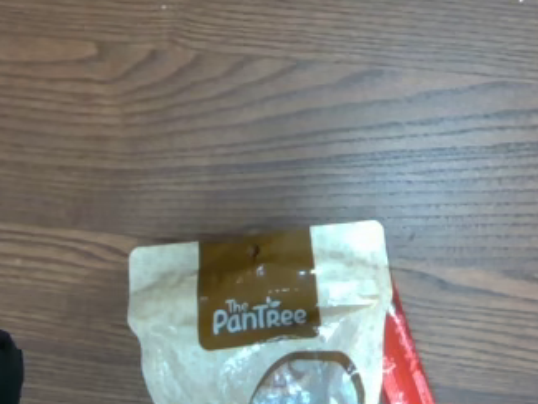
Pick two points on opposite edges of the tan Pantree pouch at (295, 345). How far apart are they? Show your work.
Actual span: about 14.2 cm
Opposite edges: (141, 345), (381, 345)
Apparent span = 381 - 141 = 240 px
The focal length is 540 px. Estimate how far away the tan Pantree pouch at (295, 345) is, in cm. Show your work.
Distance = focal length * actual span / apparent span = 540 * 14.2 / 240 = 31.9 cm
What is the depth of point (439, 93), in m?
0.343
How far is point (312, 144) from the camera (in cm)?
34.1
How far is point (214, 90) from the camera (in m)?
0.347
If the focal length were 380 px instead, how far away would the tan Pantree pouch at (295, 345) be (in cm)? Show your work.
Distance = focal length * actual span / apparent span = 380 * 14.2 / 240 = 22.5 cm
